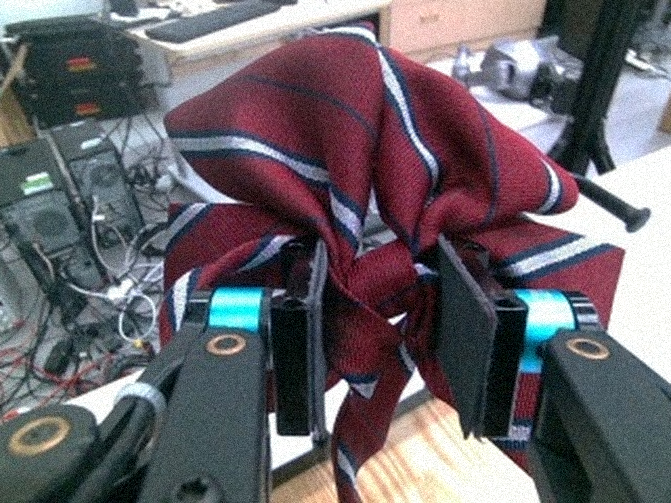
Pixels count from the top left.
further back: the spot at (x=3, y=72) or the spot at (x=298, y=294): spot at (x=3, y=72)
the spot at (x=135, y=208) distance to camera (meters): 1.52
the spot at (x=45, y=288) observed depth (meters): 1.26
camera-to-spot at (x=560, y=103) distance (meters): 2.16
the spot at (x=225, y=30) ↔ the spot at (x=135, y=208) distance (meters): 0.65
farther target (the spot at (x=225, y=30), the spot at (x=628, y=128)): spot at (x=628, y=128)
